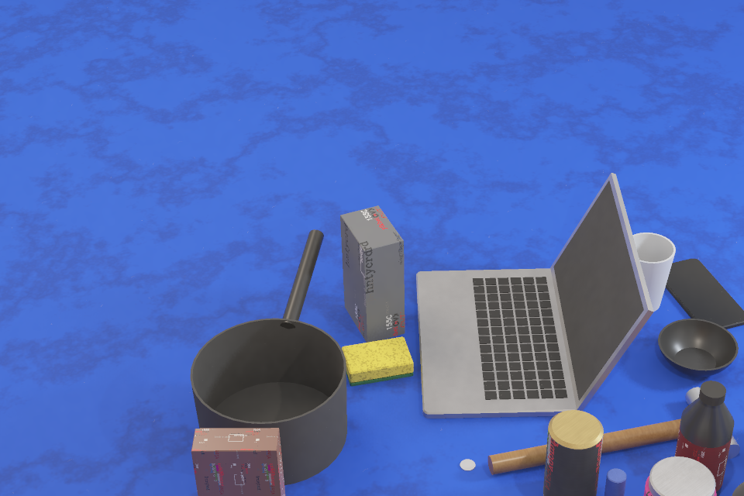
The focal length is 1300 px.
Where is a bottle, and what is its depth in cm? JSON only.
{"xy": [707, 431], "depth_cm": 155.4}
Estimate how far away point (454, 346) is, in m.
1.853
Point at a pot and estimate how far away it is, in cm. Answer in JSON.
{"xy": [278, 380], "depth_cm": 181.3}
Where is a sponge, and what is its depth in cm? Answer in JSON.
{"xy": [377, 361], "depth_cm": 181.0}
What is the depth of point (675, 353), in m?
1.840
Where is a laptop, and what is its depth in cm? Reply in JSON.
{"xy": [534, 324], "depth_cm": 188.5}
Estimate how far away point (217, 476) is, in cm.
151.1
